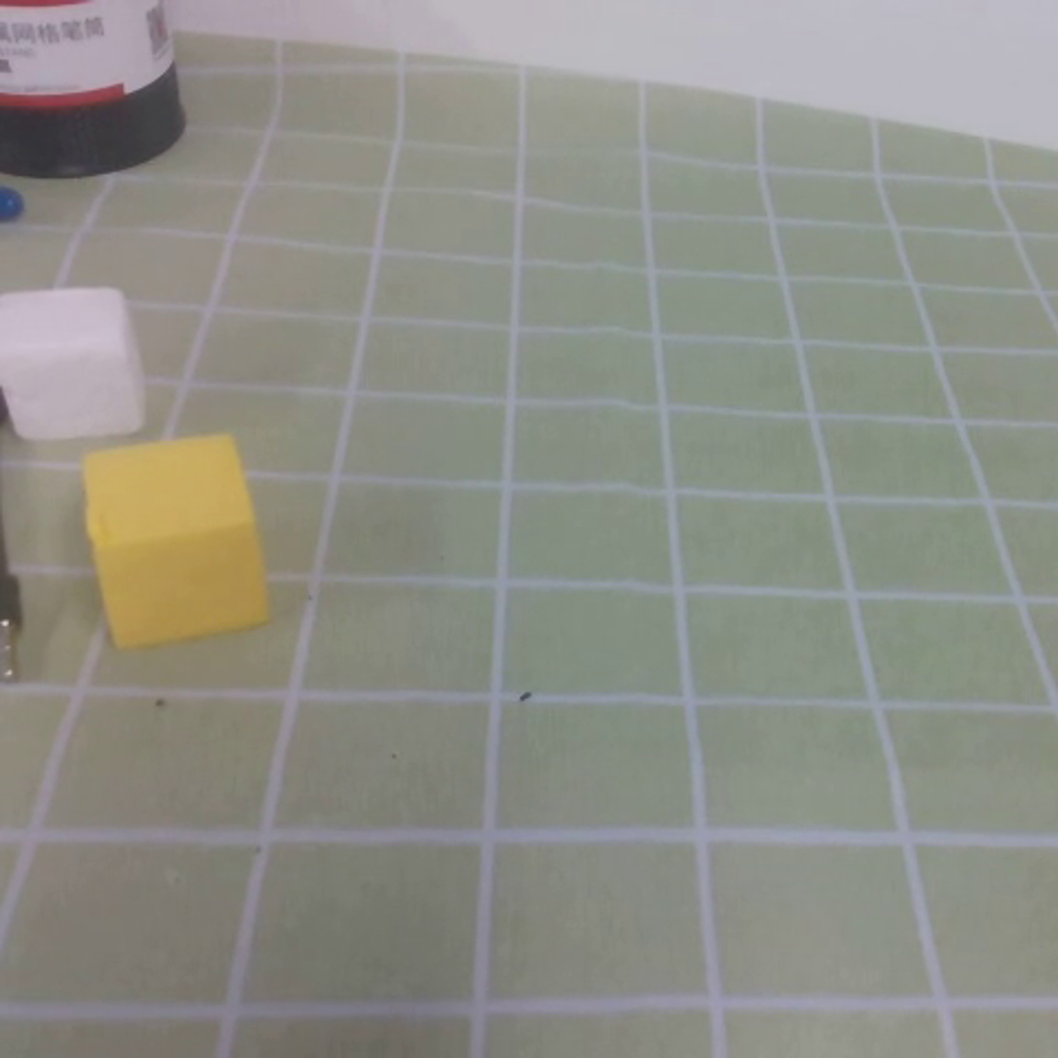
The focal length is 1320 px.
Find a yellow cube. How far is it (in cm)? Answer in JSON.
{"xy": [173, 534], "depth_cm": 31.1}
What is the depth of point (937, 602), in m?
0.378
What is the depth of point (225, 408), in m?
0.399
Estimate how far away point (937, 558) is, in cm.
39.2
